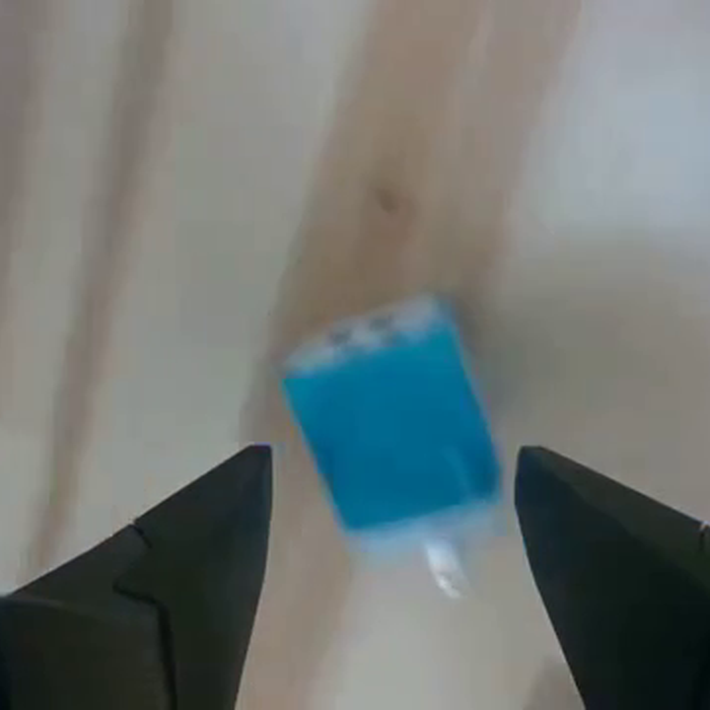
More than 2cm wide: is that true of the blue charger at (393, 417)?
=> yes
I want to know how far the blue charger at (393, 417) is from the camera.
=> 11.2cm
